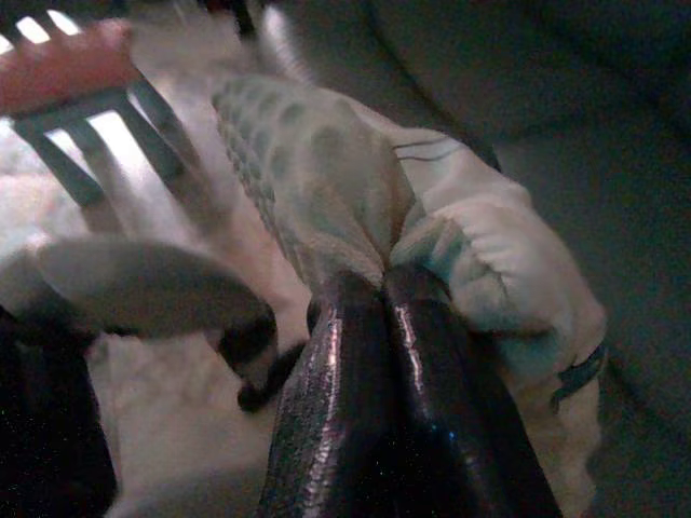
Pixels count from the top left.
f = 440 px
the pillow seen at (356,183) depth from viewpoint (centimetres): 11.4
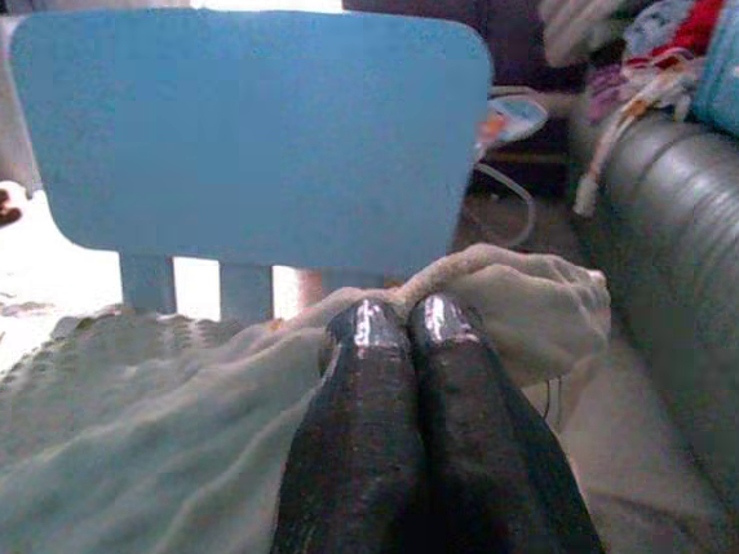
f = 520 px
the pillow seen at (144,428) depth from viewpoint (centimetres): 12.3
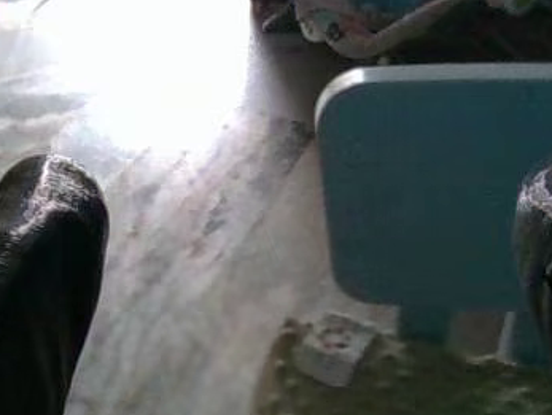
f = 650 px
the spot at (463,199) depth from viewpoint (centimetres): 44.2
